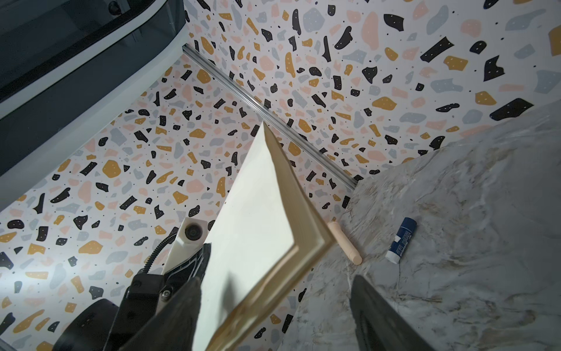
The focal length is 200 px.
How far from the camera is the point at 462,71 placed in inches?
16.30

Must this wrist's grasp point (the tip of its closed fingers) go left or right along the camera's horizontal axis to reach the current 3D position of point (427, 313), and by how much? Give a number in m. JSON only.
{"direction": "right", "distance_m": 0.242}

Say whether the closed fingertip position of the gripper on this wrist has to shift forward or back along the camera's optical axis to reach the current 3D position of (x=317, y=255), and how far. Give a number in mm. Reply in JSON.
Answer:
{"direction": "back", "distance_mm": 20}

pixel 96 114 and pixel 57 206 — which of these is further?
pixel 96 114

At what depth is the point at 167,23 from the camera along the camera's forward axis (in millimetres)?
765

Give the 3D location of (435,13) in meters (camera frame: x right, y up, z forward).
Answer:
(0.304, 0.285, 0.376)

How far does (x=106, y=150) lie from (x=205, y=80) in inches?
18.44

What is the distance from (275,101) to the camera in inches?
32.32

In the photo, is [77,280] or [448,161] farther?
[77,280]

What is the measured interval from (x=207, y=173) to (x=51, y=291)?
0.550 m

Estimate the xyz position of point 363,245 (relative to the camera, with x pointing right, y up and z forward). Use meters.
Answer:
(0.246, -0.192, 0.559)

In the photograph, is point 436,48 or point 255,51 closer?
point 436,48

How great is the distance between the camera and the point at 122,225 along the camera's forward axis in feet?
2.222

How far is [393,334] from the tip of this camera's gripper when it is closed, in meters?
0.050

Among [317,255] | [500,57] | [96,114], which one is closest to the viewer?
[317,255]

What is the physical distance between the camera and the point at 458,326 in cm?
27.1

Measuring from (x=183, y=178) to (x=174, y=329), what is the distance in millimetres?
769

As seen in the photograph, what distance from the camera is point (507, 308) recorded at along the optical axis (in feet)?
0.793

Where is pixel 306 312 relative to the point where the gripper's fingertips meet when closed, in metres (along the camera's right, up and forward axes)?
(0.093, -0.341, 0.499)

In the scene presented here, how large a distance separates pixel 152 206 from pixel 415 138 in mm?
896

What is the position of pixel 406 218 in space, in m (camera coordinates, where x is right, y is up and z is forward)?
(0.292, -0.095, 0.443)

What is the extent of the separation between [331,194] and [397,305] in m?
0.533

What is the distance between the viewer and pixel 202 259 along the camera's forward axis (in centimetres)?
15.8

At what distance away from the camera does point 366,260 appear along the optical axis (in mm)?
511

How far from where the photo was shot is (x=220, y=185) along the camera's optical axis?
2.593 ft

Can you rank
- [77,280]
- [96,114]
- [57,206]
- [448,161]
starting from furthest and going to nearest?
[96,114] → [57,206] → [77,280] → [448,161]

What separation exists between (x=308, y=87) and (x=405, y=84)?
28.9 cm
